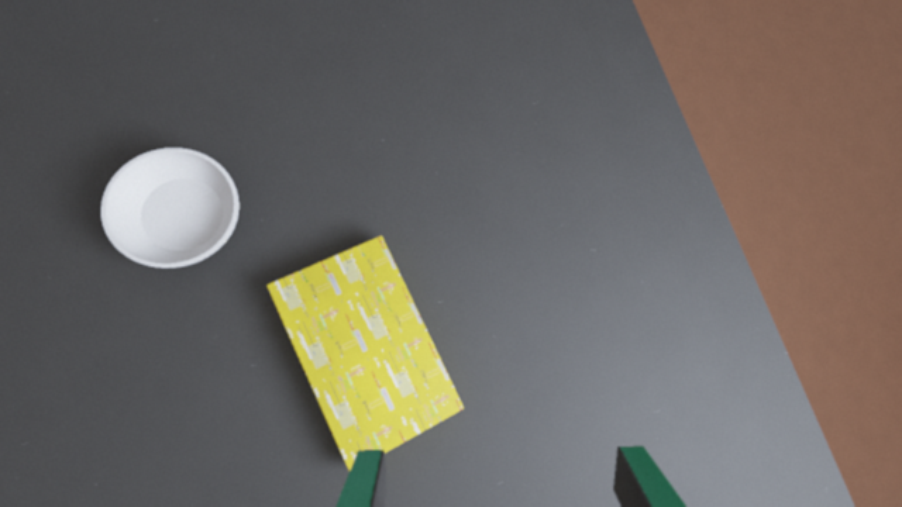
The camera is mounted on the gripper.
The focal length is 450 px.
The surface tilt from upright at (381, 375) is 90 degrees.
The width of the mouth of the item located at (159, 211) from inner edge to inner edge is 9.8 cm.
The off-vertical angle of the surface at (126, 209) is 44 degrees.
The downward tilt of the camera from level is 75 degrees.
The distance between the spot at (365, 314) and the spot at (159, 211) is 20.3 cm.
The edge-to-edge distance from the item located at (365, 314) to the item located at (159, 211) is 5.0 cm.
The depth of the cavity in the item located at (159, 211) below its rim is 2.3 cm.
